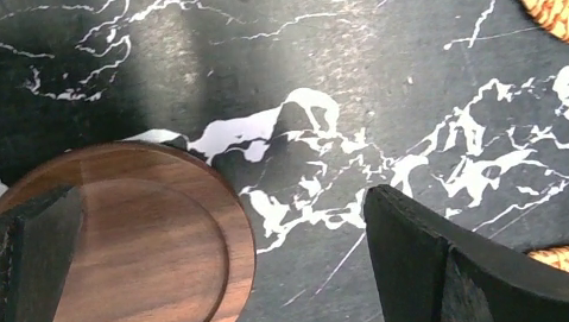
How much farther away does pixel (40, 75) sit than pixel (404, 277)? approximately 21 mm
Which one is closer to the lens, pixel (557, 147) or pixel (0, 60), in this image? pixel (0, 60)
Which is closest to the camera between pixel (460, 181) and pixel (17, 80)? pixel (17, 80)
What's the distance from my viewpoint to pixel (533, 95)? approximately 204 mm
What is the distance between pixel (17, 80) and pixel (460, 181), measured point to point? approximately 162 mm
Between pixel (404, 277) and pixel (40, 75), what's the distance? approximately 110 mm
